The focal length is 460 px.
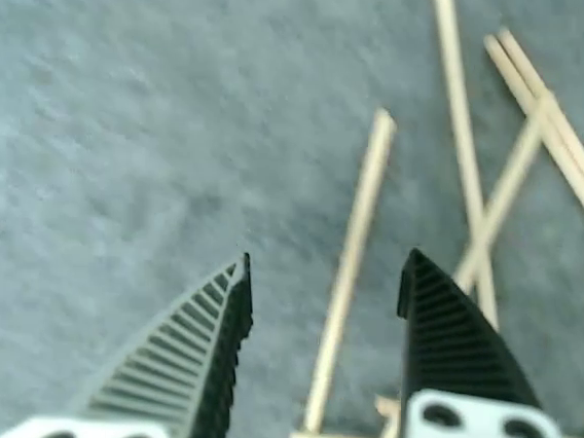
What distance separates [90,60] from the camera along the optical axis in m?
0.173

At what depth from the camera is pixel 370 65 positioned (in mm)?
180

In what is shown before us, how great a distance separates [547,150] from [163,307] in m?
0.165

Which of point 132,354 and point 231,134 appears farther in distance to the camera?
point 231,134

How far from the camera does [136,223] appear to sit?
178mm

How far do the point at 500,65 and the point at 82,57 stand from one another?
6.30 inches

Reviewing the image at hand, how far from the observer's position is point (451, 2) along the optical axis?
180 mm

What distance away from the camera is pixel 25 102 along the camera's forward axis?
17.3cm

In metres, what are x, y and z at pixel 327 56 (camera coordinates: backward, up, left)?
(-0.179, 0.063, -0.014)

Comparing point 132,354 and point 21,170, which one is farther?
point 21,170

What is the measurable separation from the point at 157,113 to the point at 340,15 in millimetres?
79

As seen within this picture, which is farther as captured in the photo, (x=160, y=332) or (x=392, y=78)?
(x=392, y=78)

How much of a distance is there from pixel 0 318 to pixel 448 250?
0.175m

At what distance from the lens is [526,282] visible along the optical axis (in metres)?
0.190

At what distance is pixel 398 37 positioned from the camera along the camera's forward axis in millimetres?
180

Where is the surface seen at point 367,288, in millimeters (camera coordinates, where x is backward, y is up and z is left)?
(-187, -28, -30)

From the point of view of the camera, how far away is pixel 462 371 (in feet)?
0.293

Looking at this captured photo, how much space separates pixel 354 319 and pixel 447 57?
0.110 meters

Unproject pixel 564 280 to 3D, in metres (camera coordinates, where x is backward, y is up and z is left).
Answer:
(-0.191, -0.025, -0.113)

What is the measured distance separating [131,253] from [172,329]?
3.51 inches

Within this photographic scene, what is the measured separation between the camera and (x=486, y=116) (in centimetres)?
18.4
